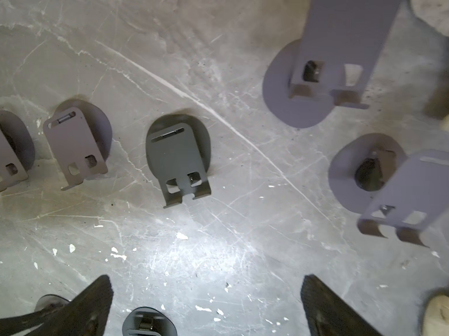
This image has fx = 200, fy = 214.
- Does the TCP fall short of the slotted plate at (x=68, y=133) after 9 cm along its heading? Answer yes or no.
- yes
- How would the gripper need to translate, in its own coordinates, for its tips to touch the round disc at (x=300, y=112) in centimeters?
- It needs 10.9 cm right, 4.7 cm up and 16.9 cm forward.
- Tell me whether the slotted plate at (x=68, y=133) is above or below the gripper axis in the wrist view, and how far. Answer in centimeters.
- Go 2.4 cm up.
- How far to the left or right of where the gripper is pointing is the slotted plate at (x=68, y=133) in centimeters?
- 16.5 cm left, approximately.
